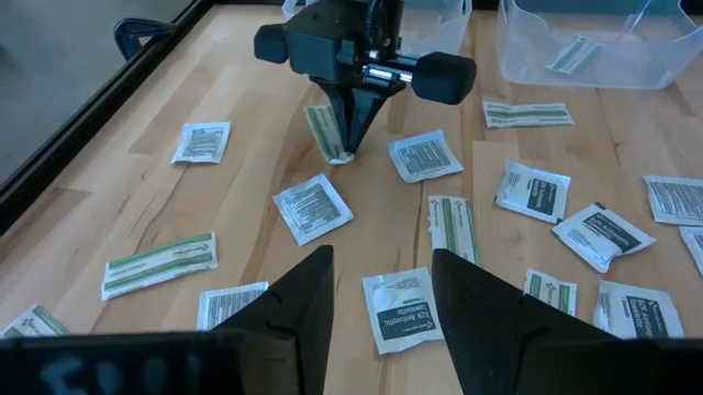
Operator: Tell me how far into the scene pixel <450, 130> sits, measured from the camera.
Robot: About 362 mm.
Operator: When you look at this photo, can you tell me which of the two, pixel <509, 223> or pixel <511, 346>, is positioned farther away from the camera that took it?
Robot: Pixel <509, 223>.
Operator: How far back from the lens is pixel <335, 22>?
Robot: About 236 mm.
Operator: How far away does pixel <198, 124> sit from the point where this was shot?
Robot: About 387 mm.
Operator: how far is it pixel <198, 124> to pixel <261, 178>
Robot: About 116 mm.
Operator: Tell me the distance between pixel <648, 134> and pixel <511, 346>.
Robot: About 391 mm.
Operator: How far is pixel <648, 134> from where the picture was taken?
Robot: About 343 mm.
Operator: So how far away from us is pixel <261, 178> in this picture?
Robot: About 335 mm.
